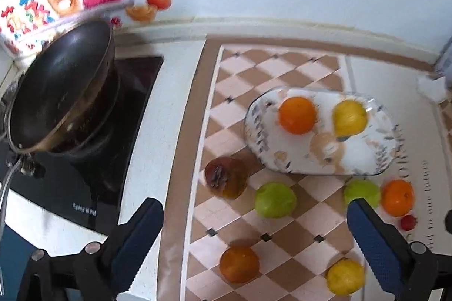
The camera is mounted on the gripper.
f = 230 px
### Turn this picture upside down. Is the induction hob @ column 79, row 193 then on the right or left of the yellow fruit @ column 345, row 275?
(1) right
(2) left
(1) right

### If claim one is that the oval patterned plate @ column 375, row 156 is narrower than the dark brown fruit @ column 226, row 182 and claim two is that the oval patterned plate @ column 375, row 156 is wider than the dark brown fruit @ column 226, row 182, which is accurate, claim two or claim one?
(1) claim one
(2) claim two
(2) claim two

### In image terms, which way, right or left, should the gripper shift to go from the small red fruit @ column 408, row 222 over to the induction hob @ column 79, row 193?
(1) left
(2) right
(1) left

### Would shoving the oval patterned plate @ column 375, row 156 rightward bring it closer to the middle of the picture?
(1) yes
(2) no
(2) no

